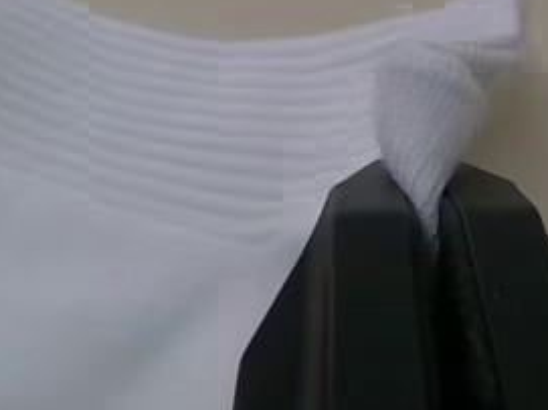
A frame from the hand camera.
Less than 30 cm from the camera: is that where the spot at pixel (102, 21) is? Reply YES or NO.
YES
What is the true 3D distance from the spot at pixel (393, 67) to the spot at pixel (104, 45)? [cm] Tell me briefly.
About 6.4 cm, straight-line.
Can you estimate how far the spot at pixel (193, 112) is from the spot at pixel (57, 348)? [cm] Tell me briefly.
Best guess: 4.2 cm.
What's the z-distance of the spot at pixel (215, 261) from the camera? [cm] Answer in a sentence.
The depth is 11.5 cm.
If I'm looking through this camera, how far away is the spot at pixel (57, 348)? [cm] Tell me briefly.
11.3 cm, roughly.
